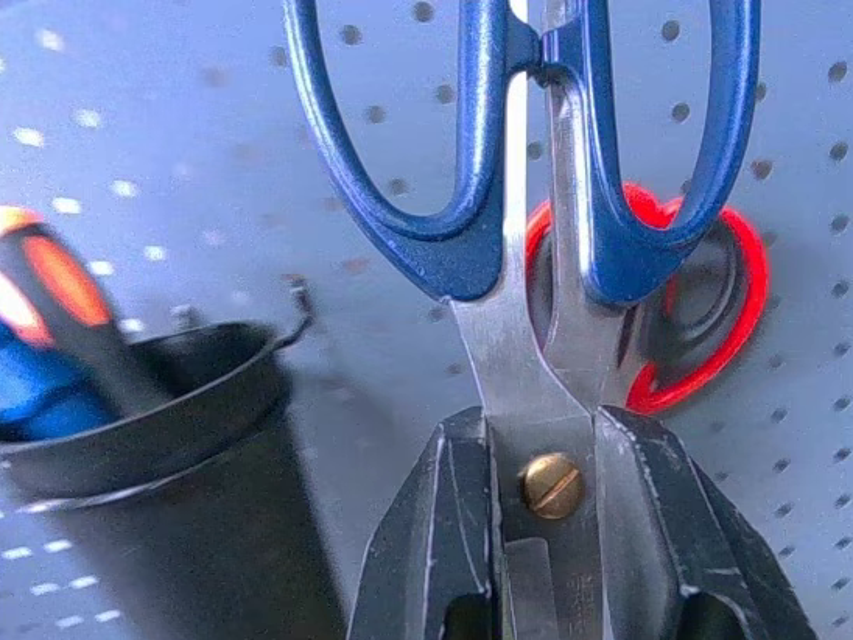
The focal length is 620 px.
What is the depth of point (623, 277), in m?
0.091
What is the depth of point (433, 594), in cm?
6.1
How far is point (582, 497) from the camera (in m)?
0.097
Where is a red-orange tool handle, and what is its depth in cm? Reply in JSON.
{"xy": [47, 296], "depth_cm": 17.1}
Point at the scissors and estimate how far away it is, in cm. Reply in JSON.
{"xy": [458, 253], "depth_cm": 8.4}
